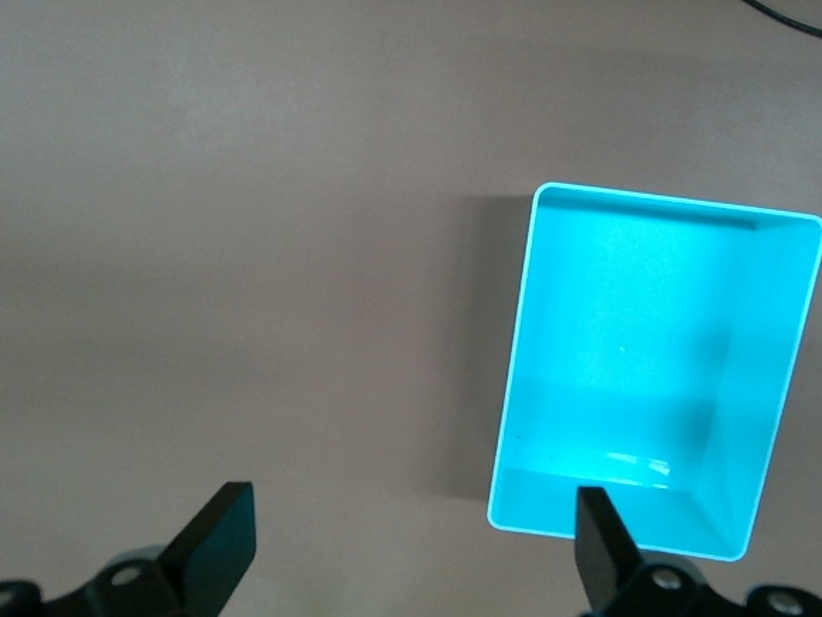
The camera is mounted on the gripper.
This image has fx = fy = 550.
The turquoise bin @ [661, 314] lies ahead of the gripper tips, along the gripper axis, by 37.2 centimeters.
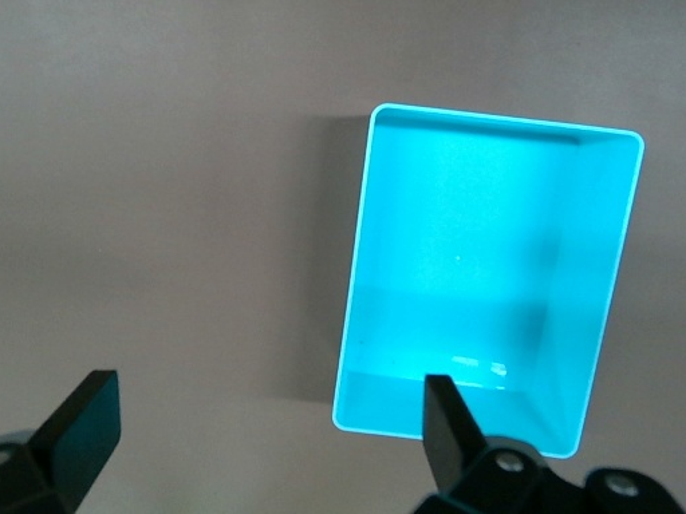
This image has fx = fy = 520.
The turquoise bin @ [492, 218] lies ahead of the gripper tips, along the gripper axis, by 37.6 centimeters.
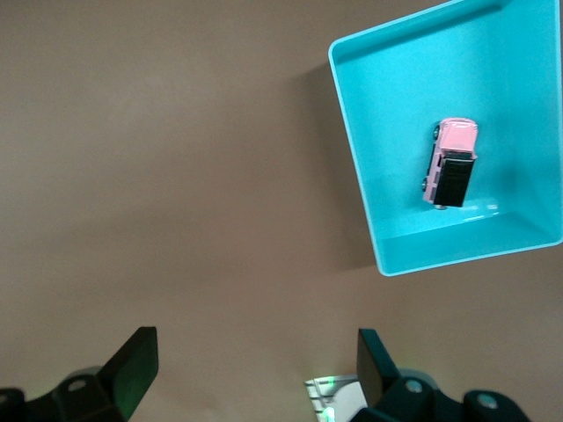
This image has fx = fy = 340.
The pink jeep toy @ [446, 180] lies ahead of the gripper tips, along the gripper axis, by 29.1 centimeters.
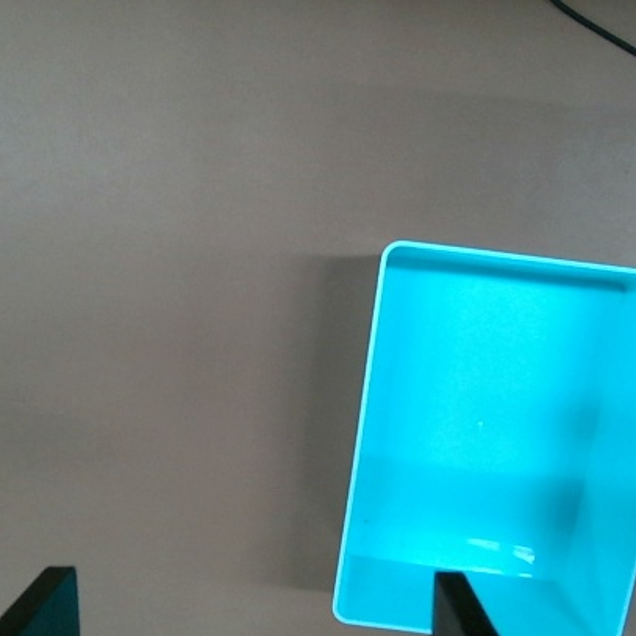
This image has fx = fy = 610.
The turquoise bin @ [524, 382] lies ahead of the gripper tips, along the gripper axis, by 37.3 centimeters.
